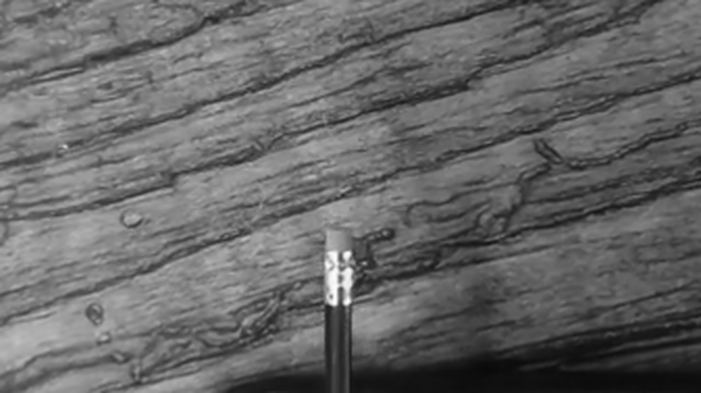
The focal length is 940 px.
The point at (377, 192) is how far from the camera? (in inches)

12.0 in.

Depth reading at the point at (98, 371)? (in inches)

12.1 in.

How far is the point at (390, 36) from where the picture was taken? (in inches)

11.8 in.

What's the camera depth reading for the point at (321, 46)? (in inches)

11.8 in.

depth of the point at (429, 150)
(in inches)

11.9 in.

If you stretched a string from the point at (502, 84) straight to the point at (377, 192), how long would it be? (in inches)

2.1 in.

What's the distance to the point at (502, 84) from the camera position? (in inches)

11.9 in.

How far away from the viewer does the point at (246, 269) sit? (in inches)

12.0 in.

